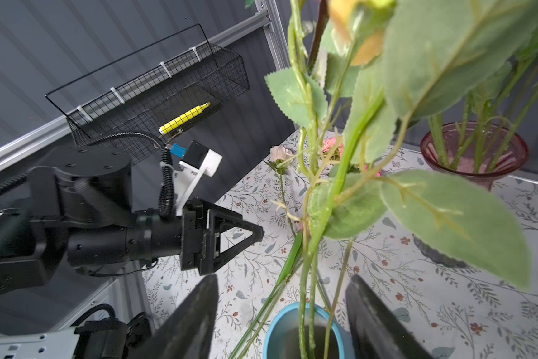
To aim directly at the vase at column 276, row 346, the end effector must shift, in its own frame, down.
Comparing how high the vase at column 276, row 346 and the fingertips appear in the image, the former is lower.
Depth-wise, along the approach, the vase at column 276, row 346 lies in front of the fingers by 4.6 centimeters.
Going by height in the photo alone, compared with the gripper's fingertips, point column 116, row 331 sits lower.
